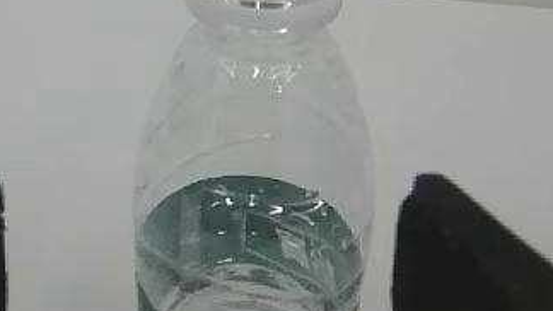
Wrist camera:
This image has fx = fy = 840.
The separation between the fingertips and the bottle seen at (255, 173) measures 2.5 inches.
